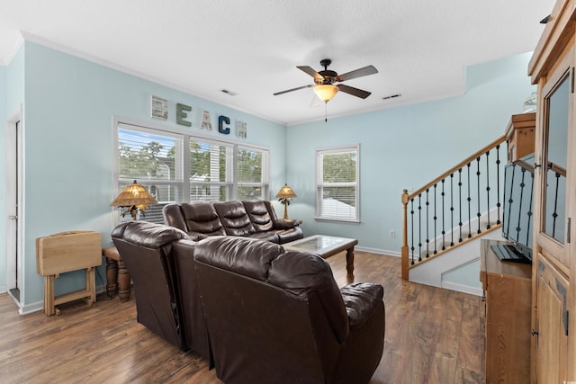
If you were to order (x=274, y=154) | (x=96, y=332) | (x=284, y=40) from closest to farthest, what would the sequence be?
(x=96, y=332), (x=284, y=40), (x=274, y=154)

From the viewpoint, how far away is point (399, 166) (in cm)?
491

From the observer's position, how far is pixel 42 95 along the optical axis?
283cm

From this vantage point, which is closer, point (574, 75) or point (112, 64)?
point (574, 75)

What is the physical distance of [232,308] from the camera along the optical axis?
1.37 meters

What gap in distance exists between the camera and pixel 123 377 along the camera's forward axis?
1.76 m

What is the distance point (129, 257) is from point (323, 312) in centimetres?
167

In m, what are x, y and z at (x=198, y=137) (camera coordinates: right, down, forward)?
(-1.47, -0.90, 4.41)

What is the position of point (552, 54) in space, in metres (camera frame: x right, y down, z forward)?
(1.03, -0.54, 1.05)

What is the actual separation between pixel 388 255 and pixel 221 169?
3446mm

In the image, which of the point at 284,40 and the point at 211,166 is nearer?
the point at 284,40

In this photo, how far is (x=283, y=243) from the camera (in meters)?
4.37

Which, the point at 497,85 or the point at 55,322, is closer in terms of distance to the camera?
the point at 55,322

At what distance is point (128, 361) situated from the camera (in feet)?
6.30

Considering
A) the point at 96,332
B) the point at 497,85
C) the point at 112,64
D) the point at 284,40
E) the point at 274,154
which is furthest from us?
the point at 274,154

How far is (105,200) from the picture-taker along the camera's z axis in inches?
131

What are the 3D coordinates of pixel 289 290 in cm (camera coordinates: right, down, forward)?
(1, 40, 108)

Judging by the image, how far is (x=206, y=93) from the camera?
433 centimetres

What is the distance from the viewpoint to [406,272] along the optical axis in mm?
3600

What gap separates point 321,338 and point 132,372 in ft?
4.87

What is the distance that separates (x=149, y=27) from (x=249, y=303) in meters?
2.73

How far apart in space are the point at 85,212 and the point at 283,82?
303cm

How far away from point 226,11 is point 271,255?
2216 mm
